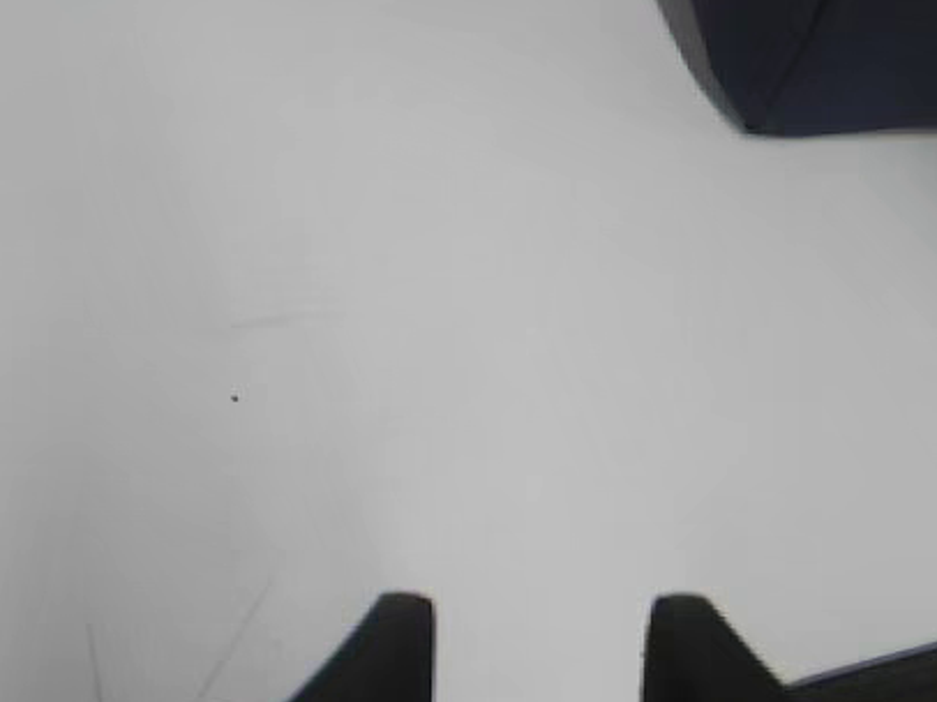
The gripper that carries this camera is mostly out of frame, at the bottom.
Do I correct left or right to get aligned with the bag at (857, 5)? right
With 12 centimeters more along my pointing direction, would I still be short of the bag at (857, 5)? yes
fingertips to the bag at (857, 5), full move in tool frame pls right by 10.5 centimeters, up by 5.9 centimeters, forward by 29.8 centimeters
